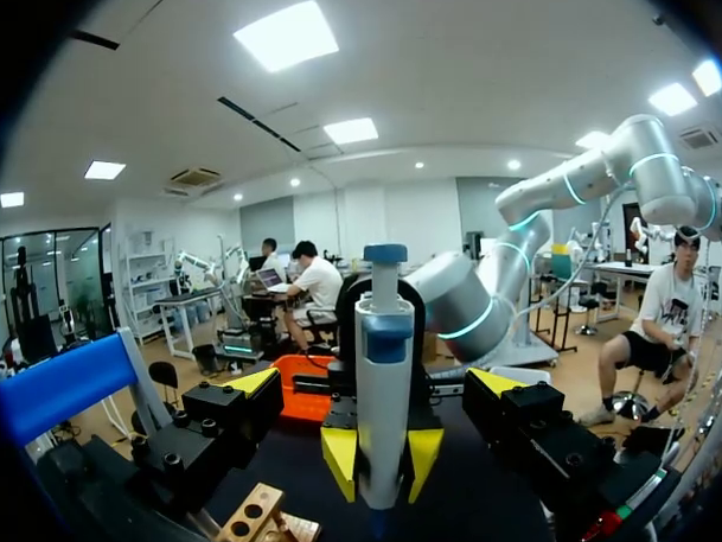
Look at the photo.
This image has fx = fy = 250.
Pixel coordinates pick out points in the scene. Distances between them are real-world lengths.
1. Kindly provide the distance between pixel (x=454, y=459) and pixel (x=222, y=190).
4.89 metres
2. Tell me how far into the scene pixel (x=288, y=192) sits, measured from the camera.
5.36 metres
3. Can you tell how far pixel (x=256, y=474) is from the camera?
0.29 metres
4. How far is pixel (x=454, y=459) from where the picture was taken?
0.30 metres
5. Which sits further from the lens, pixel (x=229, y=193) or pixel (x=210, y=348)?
Pixel (x=229, y=193)
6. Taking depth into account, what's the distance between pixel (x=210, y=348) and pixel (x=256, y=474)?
2.48 metres
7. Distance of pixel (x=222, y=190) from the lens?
3.96 metres
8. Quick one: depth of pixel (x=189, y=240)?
4.51 metres
